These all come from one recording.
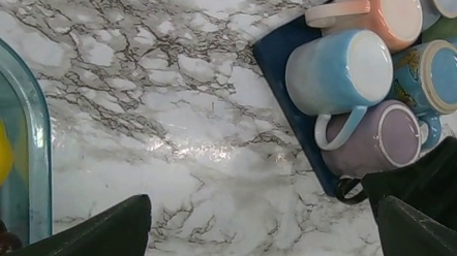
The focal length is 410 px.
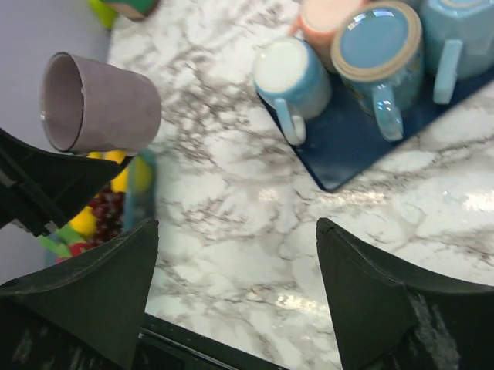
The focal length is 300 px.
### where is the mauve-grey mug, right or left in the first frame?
right

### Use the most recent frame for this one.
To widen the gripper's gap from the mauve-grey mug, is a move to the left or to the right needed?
right

